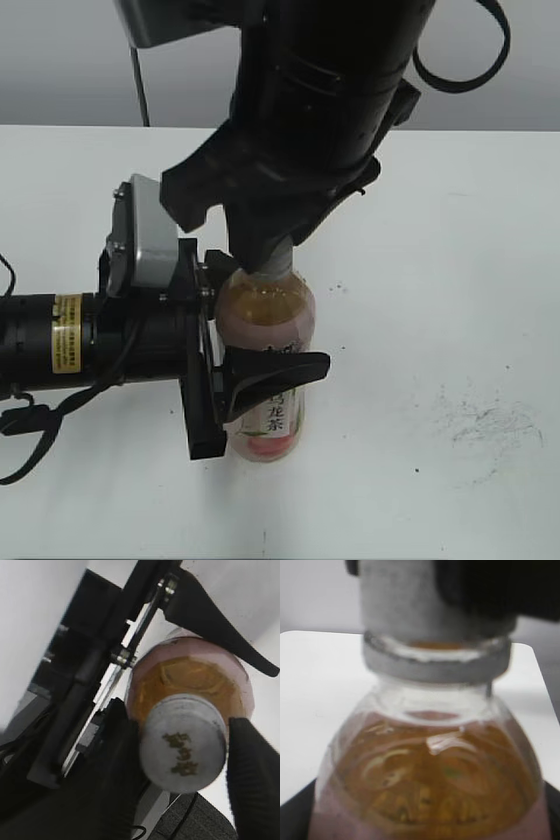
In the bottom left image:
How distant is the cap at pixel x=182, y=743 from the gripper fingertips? 1.1 centimetres.
